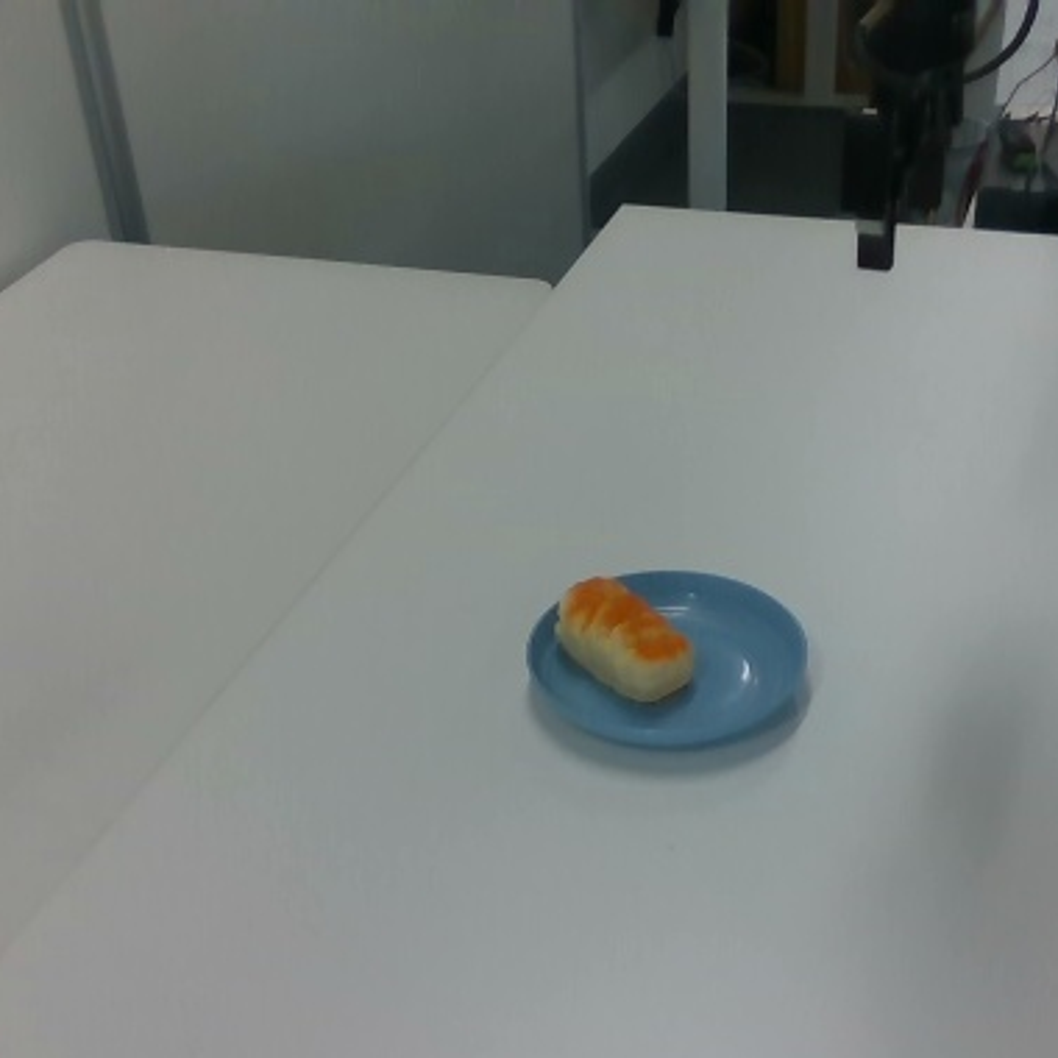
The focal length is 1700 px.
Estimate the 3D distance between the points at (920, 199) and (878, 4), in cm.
16.7
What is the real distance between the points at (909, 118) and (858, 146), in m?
0.046
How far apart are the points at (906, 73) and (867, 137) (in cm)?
4.3
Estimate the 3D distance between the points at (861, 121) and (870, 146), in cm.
1.5
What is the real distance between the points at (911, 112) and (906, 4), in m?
0.069
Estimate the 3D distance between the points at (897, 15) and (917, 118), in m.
0.065
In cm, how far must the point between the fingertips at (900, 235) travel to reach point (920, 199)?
4.3
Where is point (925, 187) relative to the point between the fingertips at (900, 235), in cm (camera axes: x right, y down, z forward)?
2.0, -3.5, 1.9
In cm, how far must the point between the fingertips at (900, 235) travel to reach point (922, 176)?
4.7
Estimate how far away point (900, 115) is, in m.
0.978
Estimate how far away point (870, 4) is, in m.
0.951
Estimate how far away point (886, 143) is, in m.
0.963
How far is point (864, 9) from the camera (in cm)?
95.6
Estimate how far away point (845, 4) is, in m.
0.972
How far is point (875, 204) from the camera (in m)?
0.980
